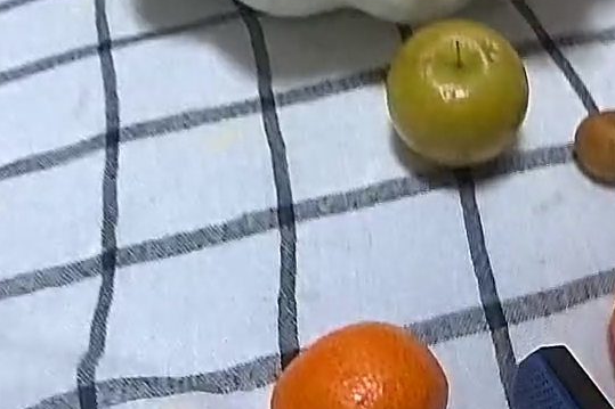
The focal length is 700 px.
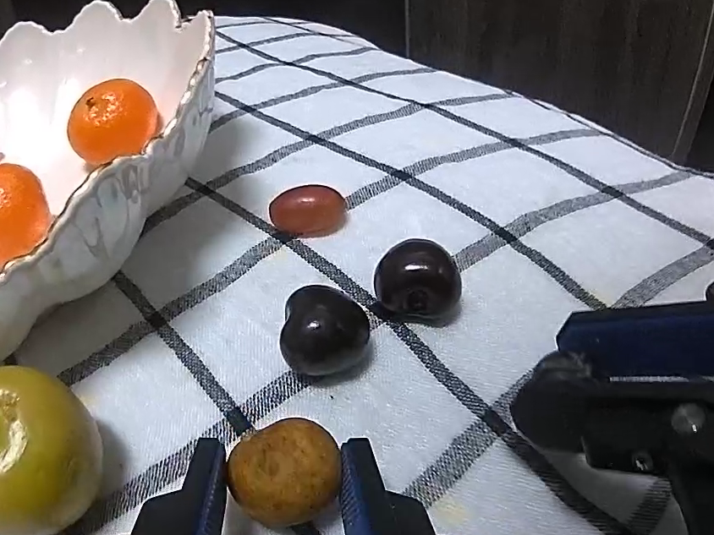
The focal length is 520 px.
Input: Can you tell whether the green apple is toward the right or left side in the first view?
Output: Right
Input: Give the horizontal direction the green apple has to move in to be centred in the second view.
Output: Right
